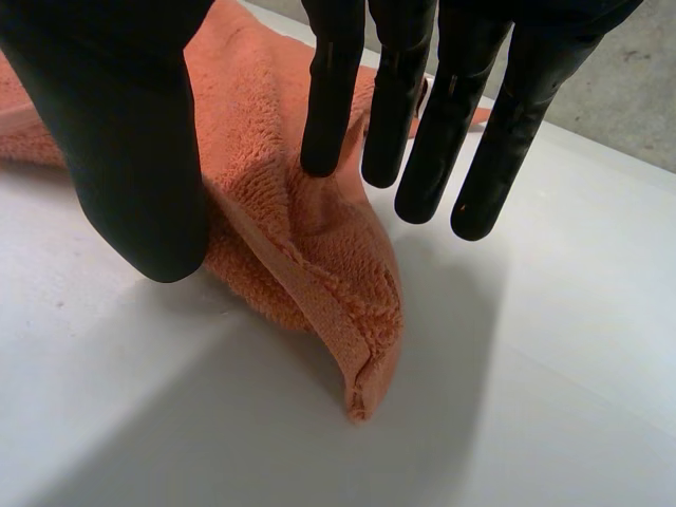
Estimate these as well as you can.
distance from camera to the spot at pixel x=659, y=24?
It's about 0.488 m away.
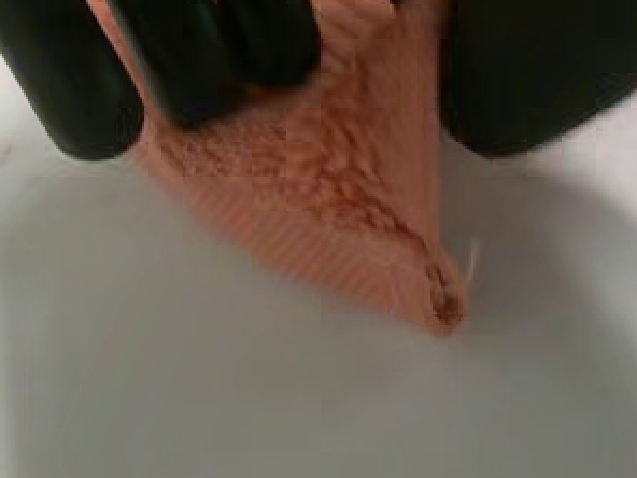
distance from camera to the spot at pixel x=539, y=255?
It's about 0.118 m away.
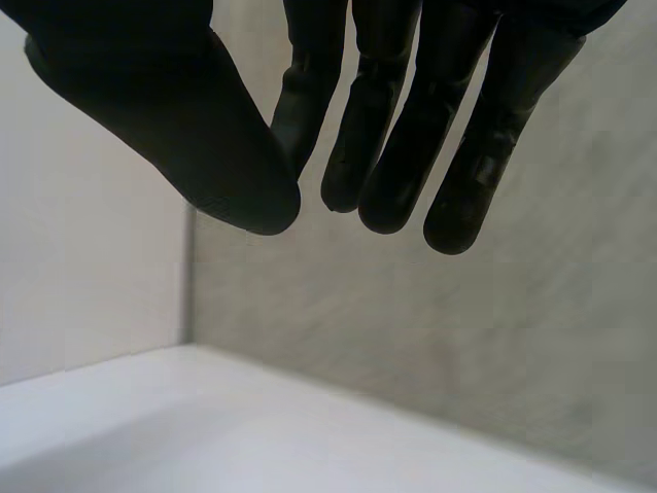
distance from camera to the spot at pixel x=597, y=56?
It's about 0.483 m away.
